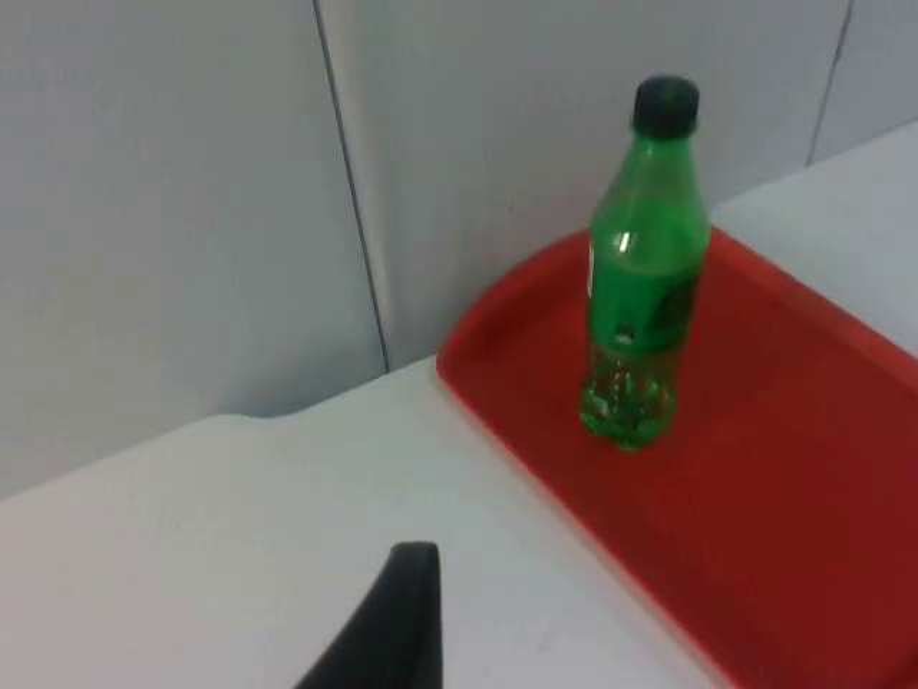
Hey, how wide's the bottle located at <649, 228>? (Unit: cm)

approx. 5.7 centimetres

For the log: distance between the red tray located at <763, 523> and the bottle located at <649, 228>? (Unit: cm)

approx. 20.2 centimetres

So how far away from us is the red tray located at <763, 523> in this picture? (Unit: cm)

approx. 52.6 centimetres

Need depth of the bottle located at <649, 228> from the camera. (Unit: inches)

approx. 17.4 inches

